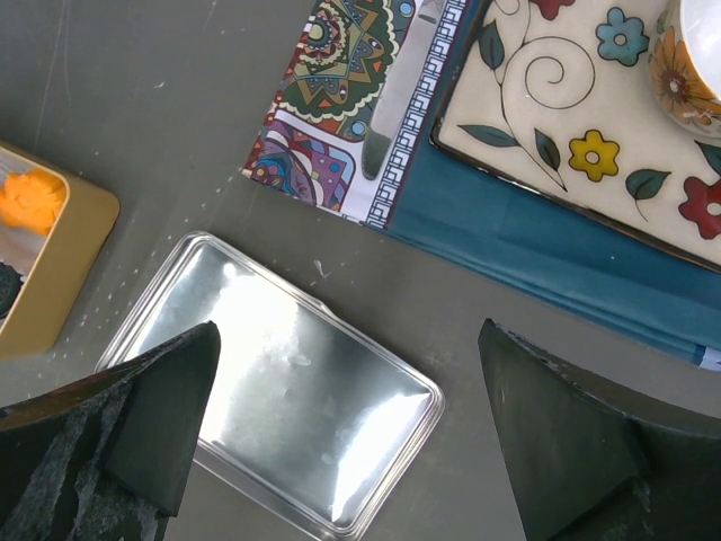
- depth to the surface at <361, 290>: 283mm
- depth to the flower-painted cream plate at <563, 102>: 278mm
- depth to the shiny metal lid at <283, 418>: 279mm
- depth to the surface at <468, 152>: 269mm
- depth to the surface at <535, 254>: 282mm
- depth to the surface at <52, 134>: 286mm
